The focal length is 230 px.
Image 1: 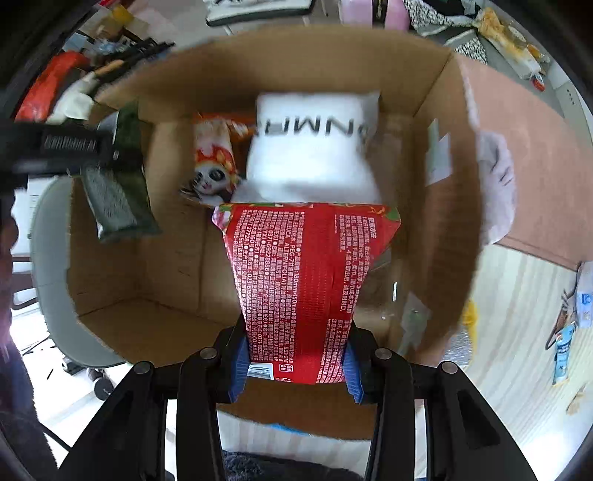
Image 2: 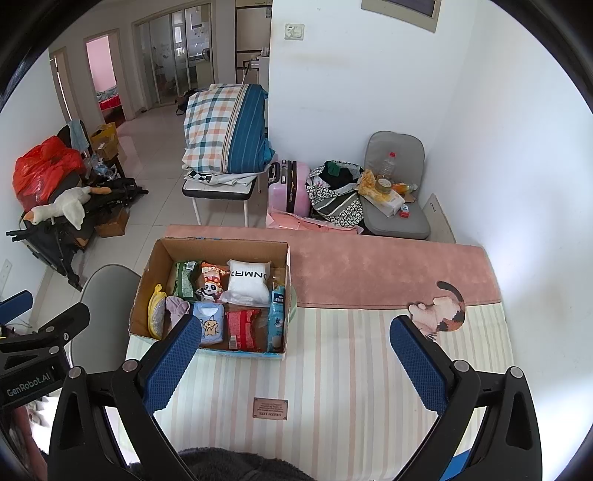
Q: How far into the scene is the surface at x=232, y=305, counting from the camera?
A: The surface at x=232, y=305 sits about 530 millimetres away.
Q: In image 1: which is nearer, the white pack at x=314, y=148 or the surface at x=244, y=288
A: That's the surface at x=244, y=288.
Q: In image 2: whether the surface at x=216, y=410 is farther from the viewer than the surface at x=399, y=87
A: No.
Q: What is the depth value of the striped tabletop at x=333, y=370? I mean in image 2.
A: It's 462 millimetres away.
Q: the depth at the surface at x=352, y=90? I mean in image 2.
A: About 918 millimetres.
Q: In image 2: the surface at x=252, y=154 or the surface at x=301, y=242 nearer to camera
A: The surface at x=301, y=242 is closer to the camera.
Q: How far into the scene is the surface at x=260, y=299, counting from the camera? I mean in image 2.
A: 502 millimetres or so.
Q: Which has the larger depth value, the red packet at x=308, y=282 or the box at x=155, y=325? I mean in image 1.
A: The farther one is the box.
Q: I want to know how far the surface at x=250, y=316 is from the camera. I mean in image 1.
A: It's 90 millimetres away.
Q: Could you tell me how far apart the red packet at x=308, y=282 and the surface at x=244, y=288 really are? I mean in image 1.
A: 25 millimetres or so.
